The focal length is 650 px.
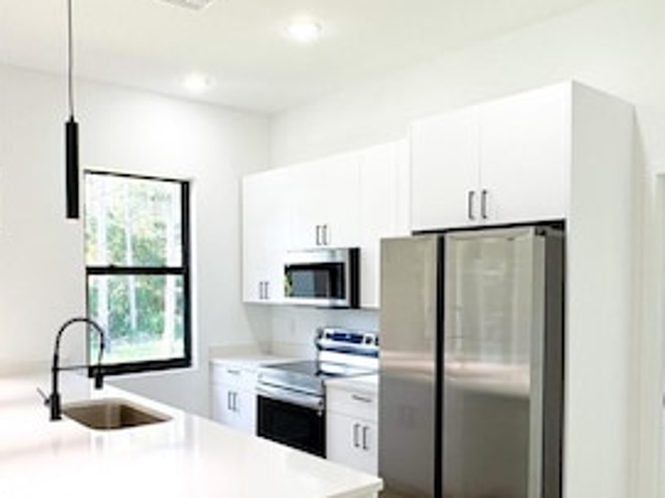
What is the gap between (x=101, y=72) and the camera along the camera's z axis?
4339 mm

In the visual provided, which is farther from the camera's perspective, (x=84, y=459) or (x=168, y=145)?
(x=168, y=145)

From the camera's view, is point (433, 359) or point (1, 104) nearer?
point (433, 359)

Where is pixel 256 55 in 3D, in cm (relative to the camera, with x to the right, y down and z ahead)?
(-48, -117, 409)

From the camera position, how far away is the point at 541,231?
2.80 metres

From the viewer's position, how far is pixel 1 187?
13.3ft

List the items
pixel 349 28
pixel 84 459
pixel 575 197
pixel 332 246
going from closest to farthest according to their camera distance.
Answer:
pixel 84 459, pixel 575 197, pixel 349 28, pixel 332 246

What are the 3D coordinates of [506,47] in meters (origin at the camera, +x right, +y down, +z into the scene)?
(0.97, -1.11, 3.79)

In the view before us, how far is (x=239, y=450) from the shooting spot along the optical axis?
2.30 metres

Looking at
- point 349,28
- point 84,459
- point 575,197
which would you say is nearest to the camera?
point 84,459

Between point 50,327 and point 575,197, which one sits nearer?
point 575,197

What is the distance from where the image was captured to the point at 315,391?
157 inches

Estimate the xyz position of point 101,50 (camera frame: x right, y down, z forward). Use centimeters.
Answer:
(-139, -117, 392)

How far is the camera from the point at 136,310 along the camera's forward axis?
15.6 ft

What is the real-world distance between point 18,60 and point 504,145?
3.02 m

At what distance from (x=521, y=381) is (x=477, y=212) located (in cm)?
85

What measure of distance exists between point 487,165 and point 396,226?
37.6 inches

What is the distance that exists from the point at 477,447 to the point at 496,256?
87cm

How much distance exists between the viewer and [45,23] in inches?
138

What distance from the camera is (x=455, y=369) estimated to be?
3.03m

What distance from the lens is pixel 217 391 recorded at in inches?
194

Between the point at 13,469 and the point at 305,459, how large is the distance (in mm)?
956

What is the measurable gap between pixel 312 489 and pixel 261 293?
126 inches
